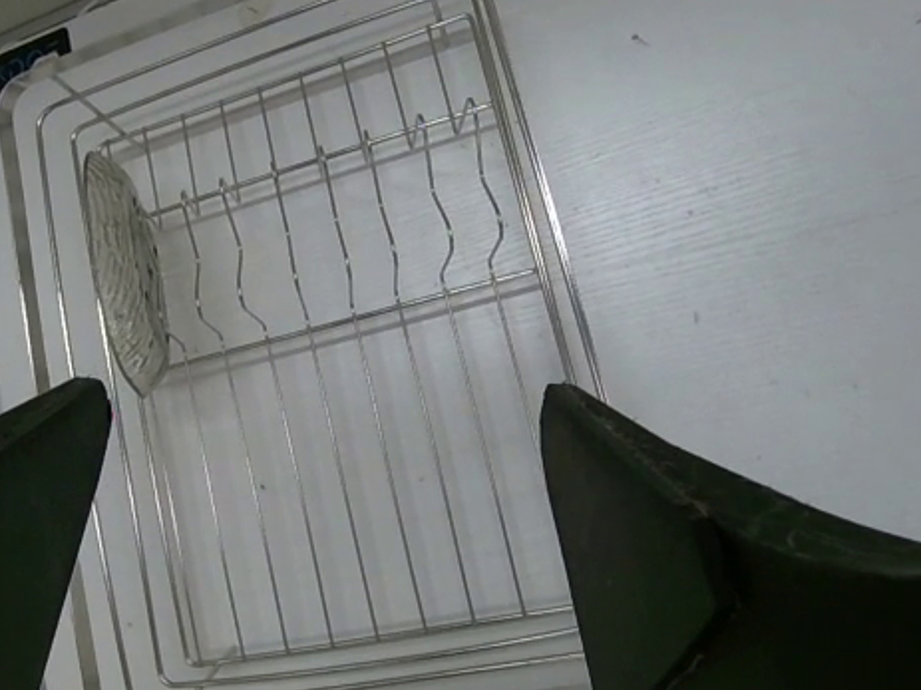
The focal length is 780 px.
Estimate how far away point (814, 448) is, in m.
0.432
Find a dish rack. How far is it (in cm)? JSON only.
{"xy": [319, 551], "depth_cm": 50.6}
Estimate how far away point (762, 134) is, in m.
0.457
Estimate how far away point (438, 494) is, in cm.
48.9
